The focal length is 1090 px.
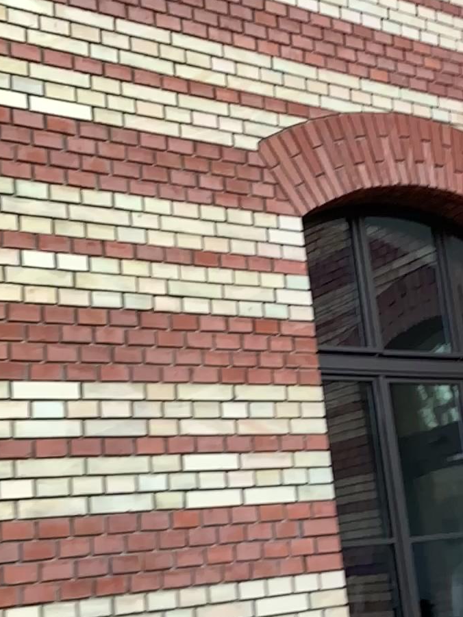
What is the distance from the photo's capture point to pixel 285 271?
15.4 ft

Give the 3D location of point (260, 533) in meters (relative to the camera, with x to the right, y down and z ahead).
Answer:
(0.11, 0.88, 4.26)

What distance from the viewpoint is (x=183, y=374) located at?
428 cm

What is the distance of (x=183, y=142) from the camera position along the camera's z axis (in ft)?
15.0

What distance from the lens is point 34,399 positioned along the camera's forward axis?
3.94 m

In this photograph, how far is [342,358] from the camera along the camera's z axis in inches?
188

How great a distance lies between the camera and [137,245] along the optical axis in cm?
433

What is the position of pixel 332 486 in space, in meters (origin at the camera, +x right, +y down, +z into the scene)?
(0.43, 0.76, 4.58)

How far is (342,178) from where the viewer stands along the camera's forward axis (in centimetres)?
493

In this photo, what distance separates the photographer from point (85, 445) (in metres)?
3.98

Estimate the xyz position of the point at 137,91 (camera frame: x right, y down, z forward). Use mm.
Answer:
(-381, -885, 4524)

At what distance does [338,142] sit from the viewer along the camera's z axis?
497 centimetres
